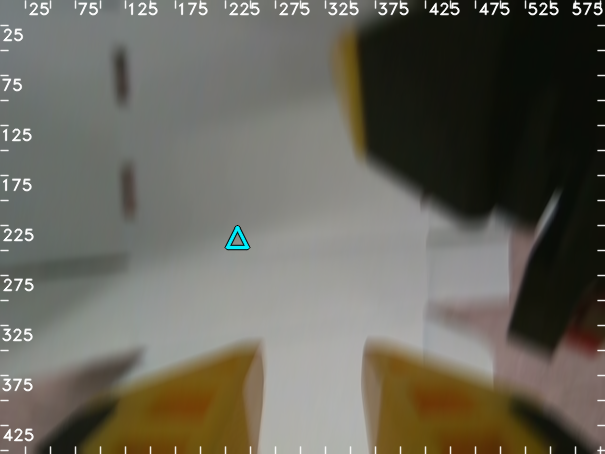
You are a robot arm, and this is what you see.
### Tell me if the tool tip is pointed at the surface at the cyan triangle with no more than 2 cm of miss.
no

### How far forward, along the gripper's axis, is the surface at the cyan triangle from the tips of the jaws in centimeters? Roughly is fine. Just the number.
8

